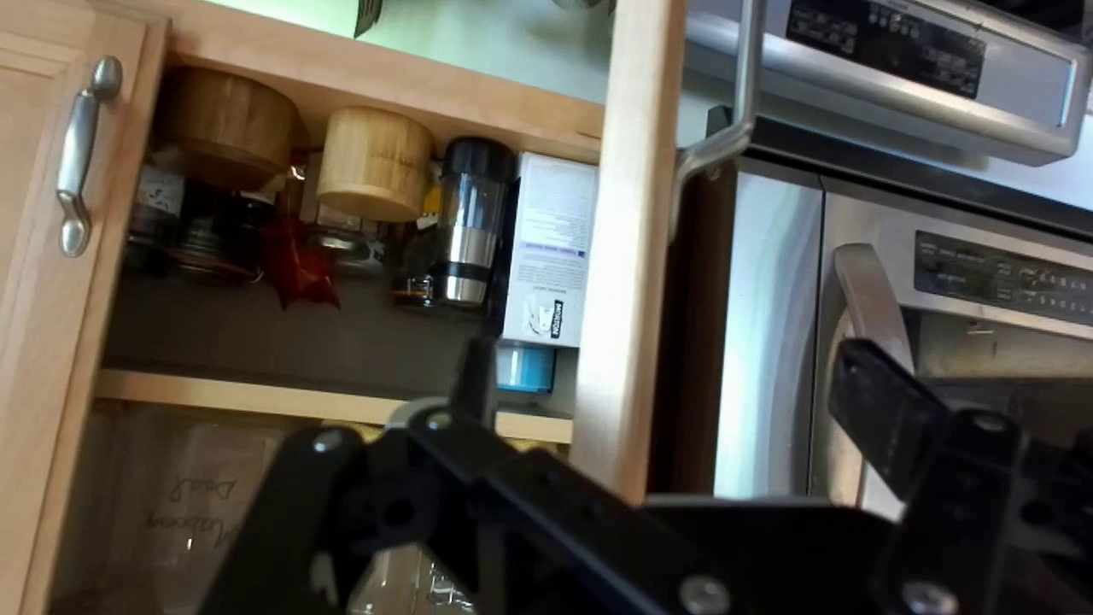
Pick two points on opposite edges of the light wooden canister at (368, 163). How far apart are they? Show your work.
Actual size ≈ 8.2 cm
Opposite edges: (323, 155), (426, 173)
Size in the image = √((426 - 323)² + (173 - 155)²) = 105 px
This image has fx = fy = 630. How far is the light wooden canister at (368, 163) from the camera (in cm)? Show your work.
Distance from the camera = focal length × actual size / size in the image = 630 × 8.2 / 105 = 49.2 cm
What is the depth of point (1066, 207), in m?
0.57
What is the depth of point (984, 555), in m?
0.08
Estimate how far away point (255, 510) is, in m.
0.09
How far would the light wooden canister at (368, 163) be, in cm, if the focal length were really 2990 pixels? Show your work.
Distance from the camera = focal length × actual size / size in the image = 2990 × 8.2 / 105 = 233.5 cm
